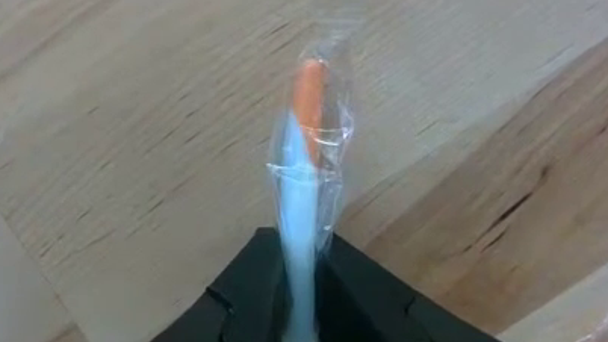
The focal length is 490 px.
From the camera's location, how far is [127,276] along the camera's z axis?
97 mm

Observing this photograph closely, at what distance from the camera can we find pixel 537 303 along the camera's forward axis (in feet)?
0.359

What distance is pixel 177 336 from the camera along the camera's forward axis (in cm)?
6.1

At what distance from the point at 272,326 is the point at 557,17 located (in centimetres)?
8.5

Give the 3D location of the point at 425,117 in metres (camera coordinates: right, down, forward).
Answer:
(0.024, -0.011, 0.104)

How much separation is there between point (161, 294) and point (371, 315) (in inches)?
1.94

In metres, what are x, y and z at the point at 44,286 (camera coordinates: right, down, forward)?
(-0.053, 0.024, 0.095)

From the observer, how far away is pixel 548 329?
11.0 centimetres

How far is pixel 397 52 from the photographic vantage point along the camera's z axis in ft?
0.335

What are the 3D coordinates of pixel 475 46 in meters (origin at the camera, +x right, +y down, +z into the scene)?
(0.035, -0.025, 0.104)

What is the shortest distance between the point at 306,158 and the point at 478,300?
0.048 metres

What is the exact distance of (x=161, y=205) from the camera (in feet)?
0.320

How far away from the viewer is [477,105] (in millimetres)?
105

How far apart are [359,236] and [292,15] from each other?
0.154ft

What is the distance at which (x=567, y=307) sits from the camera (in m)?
0.110

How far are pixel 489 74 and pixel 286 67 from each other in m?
0.042

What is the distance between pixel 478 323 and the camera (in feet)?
0.354

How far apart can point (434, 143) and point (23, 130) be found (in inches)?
3.30
